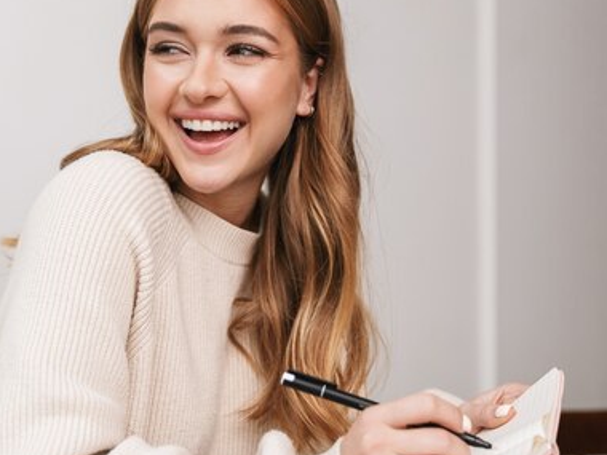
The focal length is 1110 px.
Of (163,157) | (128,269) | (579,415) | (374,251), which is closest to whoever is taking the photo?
(128,269)

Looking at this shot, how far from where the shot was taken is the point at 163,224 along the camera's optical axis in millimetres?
1158

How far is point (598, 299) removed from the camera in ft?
10.4

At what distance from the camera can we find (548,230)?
2.97 m

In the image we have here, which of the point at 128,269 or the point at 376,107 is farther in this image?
the point at 376,107

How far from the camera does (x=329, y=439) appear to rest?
1.30 meters

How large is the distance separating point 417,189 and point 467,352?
43 centimetres

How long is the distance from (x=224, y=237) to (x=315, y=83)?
0.81 ft

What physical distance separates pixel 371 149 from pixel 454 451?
1.69 meters

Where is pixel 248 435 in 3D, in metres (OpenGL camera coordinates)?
(-0.06, -0.24, -1.29)

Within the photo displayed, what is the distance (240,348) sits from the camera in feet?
4.24

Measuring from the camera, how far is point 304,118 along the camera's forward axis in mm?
1428

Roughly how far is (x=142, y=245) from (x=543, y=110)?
6.81ft

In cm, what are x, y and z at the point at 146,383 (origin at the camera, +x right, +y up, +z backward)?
(-16, -16, -110)

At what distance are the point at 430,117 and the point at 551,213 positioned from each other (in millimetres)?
556

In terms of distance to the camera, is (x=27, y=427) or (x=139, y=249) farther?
(x=139, y=249)

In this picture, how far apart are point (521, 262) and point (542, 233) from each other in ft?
0.43

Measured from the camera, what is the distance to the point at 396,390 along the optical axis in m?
2.47

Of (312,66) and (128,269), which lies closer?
(128,269)

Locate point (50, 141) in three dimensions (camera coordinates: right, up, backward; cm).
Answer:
(-42, 14, -185)

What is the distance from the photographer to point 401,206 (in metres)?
2.54

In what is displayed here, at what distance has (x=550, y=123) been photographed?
298cm

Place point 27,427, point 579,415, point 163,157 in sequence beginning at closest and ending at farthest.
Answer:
point 27,427 → point 163,157 → point 579,415
